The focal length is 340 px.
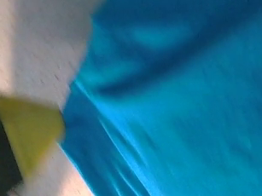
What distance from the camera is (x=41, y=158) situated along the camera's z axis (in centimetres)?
16.0

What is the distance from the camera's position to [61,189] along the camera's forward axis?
350 mm

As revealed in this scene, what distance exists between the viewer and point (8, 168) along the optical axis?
0.149m

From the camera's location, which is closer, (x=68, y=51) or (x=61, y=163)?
(x=68, y=51)

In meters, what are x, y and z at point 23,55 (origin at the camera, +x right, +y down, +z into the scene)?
(-0.108, -0.042, 0.336)

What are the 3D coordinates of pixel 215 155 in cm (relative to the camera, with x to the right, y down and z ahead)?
(4.4, 3.0, 17.4)

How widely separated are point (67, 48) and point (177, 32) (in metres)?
0.131

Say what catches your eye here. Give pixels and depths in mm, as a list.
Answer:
- shirt [248, 71]: 152 mm

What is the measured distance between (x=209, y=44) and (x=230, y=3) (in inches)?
0.79

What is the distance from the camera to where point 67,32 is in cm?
27.2

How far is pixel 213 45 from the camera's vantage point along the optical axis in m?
0.159

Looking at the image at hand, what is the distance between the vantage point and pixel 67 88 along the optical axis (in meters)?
0.292

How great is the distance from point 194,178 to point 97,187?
8.7cm

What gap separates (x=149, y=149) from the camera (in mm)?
196

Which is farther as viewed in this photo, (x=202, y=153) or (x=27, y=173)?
(x=202, y=153)

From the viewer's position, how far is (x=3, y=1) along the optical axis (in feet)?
1.111

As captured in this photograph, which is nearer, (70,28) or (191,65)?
(191,65)
